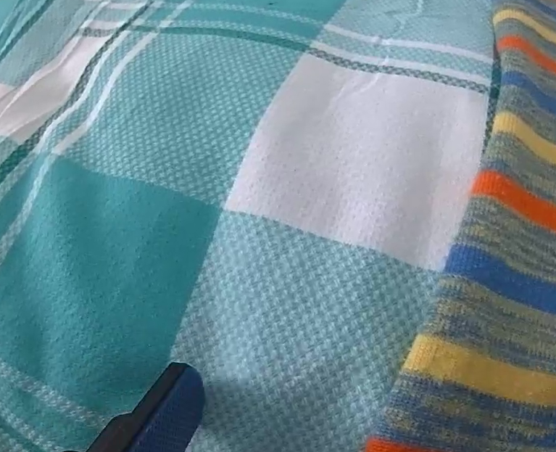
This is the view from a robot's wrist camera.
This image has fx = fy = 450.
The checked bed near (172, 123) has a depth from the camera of 15 cm.
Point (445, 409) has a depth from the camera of 9 cm.
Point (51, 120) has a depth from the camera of 16 cm.
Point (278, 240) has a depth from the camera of 12 cm.
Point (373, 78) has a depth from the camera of 15 cm.
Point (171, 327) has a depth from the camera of 12 cm.
